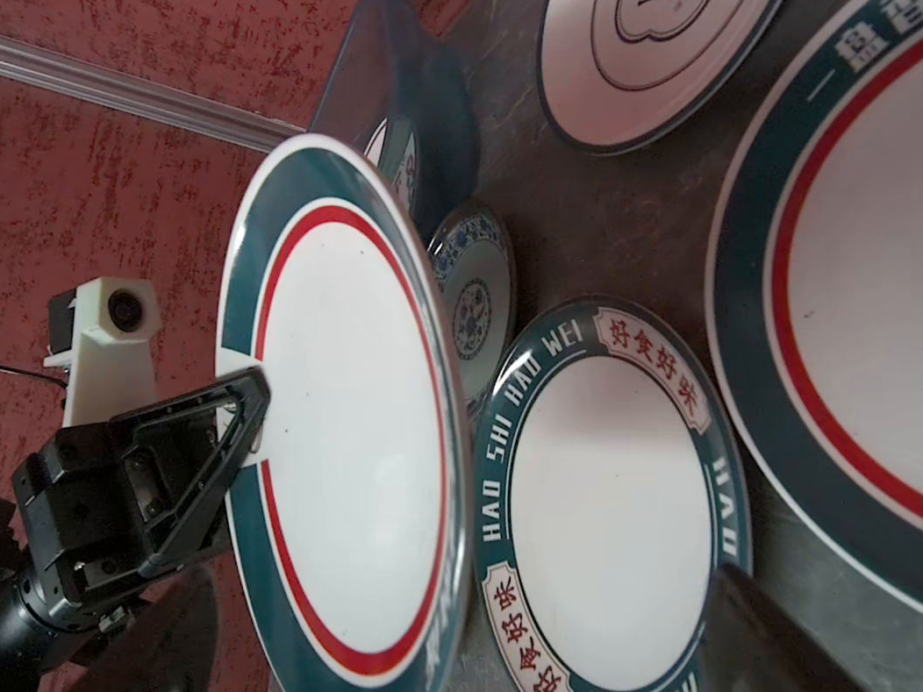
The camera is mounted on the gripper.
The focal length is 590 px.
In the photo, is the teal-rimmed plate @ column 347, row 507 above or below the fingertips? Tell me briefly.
The teal-rimmed plate @ column 347, row 507 appears above the fingertips in the photo.
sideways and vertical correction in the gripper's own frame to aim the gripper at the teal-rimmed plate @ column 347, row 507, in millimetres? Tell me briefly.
You'd move 35 millimetres left and 77 millimetres down.
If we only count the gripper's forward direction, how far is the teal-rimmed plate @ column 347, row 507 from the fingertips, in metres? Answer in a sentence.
Along where the gripper points, the separation between its tips and the teal-rimmed plate @ column 347, row 507 is 0.089 metres.
